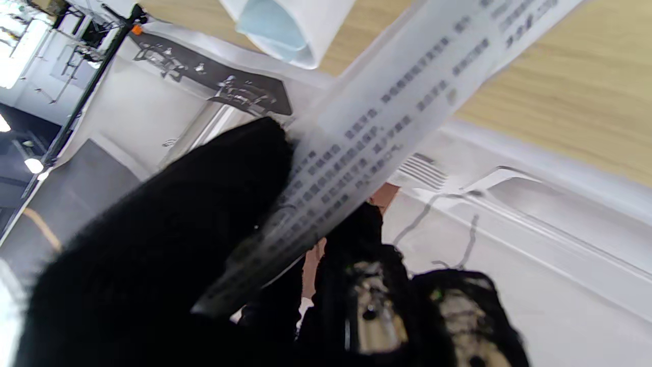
Input: The surface at x=543, y=180 — depth? A rough figure will do. Write numbers in words.
Output: forty centimetres
Input: What is the distance between the camera and the cup at x=300, y=25? A rough figure will do. Write numbers in words.
Output: twenty-one centimetres
Input: Depth ordering question: the surface at x=27, y=55 in front of the tube at x=387, y=117 relative to the camera?
Output: no
Input: From the camera's viewpoint, is the surface at x=108, y=196 closer in than the surface at x=540, y=225?
Output: no
